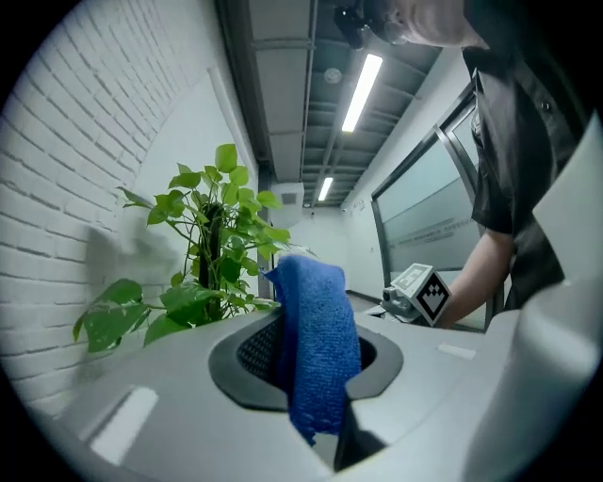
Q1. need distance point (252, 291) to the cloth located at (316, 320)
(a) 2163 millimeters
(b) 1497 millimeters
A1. a

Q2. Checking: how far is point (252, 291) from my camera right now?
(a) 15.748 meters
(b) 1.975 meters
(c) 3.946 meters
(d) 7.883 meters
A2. b

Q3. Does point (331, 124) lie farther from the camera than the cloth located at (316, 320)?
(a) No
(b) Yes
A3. b

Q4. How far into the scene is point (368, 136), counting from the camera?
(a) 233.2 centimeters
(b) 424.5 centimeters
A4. a

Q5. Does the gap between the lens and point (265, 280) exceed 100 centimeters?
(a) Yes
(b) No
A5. a

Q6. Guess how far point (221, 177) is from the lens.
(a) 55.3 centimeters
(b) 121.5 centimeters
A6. a

